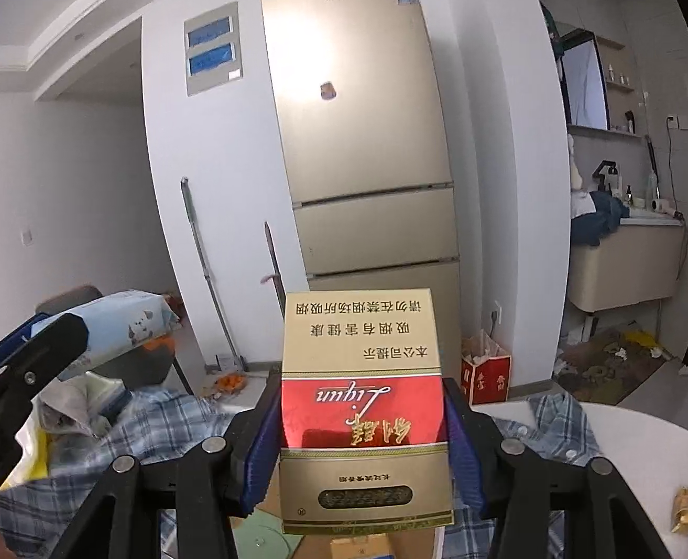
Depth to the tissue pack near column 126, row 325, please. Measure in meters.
0.134 meters
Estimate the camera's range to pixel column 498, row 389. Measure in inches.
48.1 inches
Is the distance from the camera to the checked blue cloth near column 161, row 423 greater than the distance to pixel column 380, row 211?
nope
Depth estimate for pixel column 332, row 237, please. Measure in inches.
41.3 inches
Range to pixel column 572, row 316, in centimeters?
151.1 centimeters
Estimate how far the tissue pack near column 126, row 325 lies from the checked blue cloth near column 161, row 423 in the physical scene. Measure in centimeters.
36.7 centimeters
